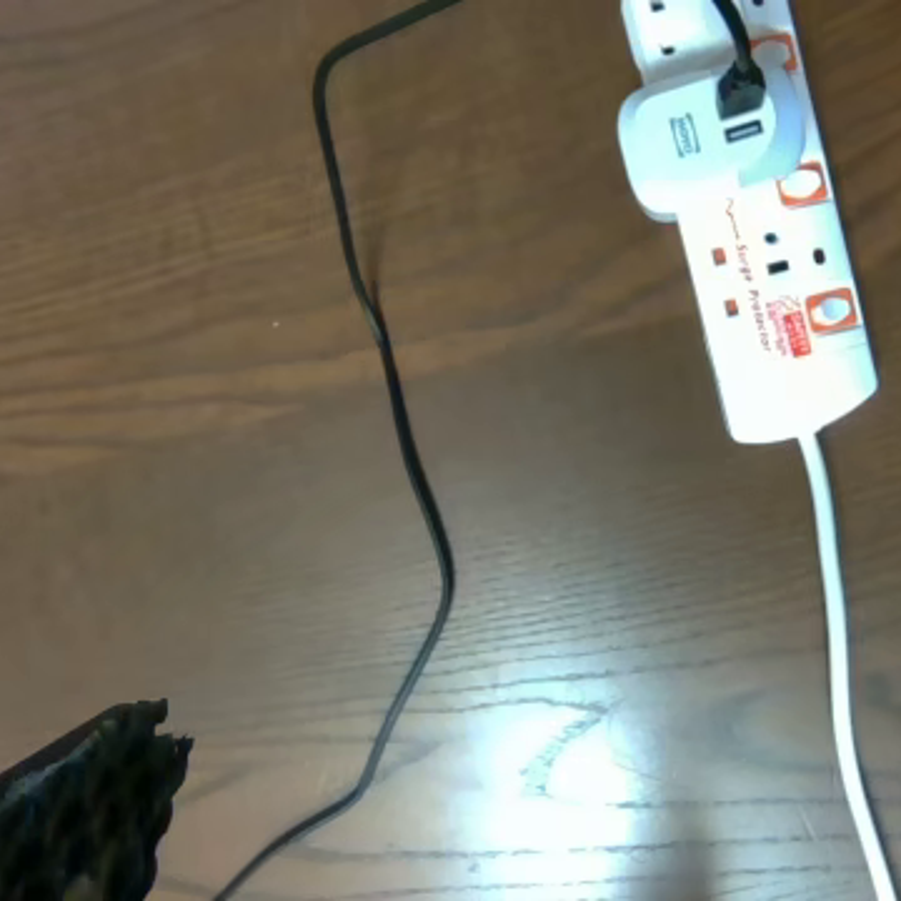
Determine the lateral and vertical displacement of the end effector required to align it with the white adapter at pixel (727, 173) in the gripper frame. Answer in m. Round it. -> 0.07 to the right and 0.04 up
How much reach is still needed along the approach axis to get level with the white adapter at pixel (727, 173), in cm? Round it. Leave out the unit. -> 25
